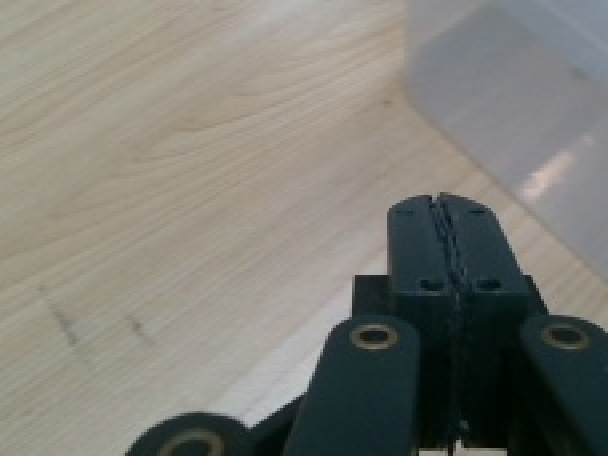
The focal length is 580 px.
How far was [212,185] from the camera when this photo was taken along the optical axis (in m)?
0.25

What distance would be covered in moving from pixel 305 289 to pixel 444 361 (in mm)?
151

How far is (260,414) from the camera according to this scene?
0.694 feet

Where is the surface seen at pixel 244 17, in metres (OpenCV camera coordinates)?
(-0.030, -0.107, 0.295)

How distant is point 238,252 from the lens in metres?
0.24

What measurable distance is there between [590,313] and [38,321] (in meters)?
0.21

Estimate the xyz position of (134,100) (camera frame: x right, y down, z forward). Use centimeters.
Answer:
(-7.7, -5.9, 27.7)

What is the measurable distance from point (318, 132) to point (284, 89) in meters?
0.03

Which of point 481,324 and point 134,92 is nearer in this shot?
point 481,324

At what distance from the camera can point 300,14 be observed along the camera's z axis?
0.29 meters

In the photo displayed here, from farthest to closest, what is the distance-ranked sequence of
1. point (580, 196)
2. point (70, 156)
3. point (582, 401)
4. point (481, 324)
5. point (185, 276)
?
1. point (70, 156)
2. point (185, 276)
3. point (580, 196)
4. point (481, 324)
5. point (582, 401)

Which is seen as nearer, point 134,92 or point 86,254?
point 86,254

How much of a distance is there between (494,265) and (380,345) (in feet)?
0.08

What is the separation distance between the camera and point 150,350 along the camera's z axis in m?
0.23

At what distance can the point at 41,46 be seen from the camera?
29.6cm

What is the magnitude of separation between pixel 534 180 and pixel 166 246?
0.15 m

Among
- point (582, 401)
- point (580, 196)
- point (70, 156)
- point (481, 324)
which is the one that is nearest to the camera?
point (582, 401)

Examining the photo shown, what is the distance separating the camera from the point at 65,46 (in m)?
0.29

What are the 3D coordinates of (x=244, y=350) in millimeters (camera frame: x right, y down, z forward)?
(-22, 46, 222)

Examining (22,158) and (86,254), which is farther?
(22,158)

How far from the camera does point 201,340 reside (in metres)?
0.23

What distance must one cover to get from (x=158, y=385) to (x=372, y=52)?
0.581 feet

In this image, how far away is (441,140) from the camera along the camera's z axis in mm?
255
